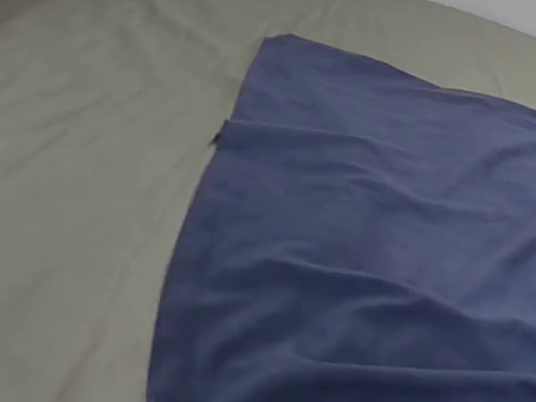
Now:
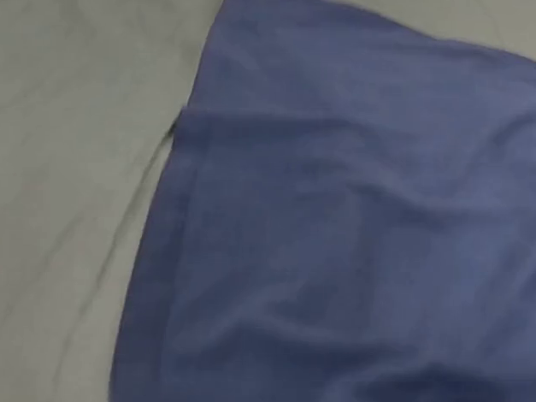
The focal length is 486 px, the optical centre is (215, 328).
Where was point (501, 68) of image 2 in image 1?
[496, 113]
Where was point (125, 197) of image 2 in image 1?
[176, 179]
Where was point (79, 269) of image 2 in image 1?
[138, 224]
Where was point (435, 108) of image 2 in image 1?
[434, 137]
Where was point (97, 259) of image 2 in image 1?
[153, 218]
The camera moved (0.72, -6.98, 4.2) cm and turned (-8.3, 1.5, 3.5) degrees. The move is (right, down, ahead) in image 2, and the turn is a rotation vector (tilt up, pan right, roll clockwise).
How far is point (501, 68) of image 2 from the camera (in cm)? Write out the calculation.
Match in image 1: (496, 113)
Lens distortion: too large to triangulate
Depth: about 37.9 cm
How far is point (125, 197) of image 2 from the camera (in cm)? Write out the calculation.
Match in image 1: (176, 179)
Lens distortion: too large to triangulate
Depth: about 24.9 cm
